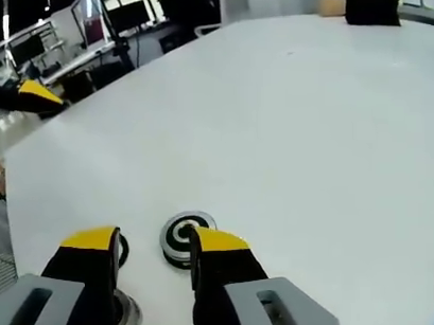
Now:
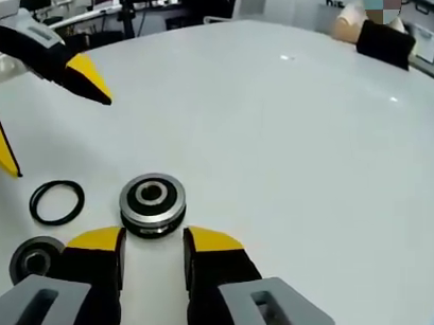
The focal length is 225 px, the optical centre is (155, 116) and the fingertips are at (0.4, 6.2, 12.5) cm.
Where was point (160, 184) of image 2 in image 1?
[192, 221]
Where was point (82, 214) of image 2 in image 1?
[128, 259]
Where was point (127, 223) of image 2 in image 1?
[170, 260]
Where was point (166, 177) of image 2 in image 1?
[197, 213]
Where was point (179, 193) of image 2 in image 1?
[210, 225]
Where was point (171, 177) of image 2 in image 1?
[201, 212]
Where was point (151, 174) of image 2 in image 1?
[183, 213]
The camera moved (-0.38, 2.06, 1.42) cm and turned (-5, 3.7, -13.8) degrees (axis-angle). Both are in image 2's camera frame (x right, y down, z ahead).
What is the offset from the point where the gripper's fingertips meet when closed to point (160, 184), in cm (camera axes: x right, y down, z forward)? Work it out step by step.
Match in image 1: (192, 221)
Lens distortion: too large to triangulate
Depth ≈ 14.1 cm
Right of the camera ≈ 0.4 cm
Down from the camera ≈ 4.4 cm
Offset = (right, down, depth) - fingertips = (0.4, 4.4, 14.1) - (0.4, 6.2, 12.5) = (0.0, -1.8, 1.6) cm
If I closed now, would that point be between the fingertips? no
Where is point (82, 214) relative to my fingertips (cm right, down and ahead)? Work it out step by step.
Match in image 1: (128, 259)
Lens distortion: too large to triangulate
Depth ≈ 14.6 cm
Right of the camera ≈ -5.3 cm
Down from the camera ≈ 7.1 cm
Offset = (right, down, depth) - fingertips = (-5.3, 7.1, 14.6) - (0.4, 6.2, 12.5) = (-5.7, 0.9, 2.1) cm
If I closed now, would that point be between the fingertips? no
